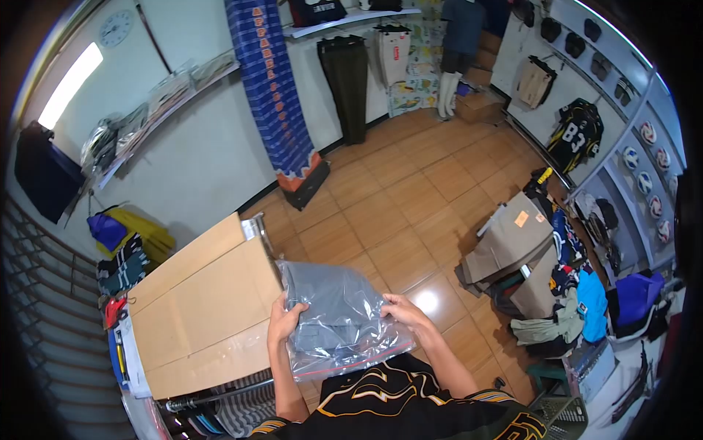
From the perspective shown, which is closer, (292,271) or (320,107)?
(292,271)

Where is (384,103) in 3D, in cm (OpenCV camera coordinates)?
(33.9, -117.5, 205.3)

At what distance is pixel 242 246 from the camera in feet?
2.14

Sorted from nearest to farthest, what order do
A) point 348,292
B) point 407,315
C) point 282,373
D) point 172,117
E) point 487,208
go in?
point 282,373, point 407,315, point 348,292, point 172,117, point 487,208

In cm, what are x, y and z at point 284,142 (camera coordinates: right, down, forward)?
(-48.2, -56.8, 152.5)

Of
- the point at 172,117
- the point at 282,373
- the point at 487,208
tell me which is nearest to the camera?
the point at 282,373

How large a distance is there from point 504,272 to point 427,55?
2126mm

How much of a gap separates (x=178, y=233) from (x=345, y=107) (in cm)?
192.9

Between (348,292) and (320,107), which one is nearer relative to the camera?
(348,292)

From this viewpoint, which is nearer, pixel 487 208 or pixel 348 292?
pixel 348 292

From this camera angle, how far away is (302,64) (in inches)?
56.13

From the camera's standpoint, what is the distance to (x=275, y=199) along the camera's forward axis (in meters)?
1.94

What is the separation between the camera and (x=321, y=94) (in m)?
1.69

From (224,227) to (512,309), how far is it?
1710 millimetres

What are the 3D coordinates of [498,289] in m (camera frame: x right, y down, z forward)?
(1.034, 0.480, 1.281)

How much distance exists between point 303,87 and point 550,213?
2024 mm

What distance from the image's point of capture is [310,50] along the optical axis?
4.470 ft

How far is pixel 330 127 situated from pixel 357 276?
1613 millimetres

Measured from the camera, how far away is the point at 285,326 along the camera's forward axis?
43.5 centimetres

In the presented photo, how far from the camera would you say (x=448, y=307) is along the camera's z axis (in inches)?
56.12

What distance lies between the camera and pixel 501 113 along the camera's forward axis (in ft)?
6.56

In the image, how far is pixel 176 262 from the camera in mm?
635

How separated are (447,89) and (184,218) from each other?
288.7cm
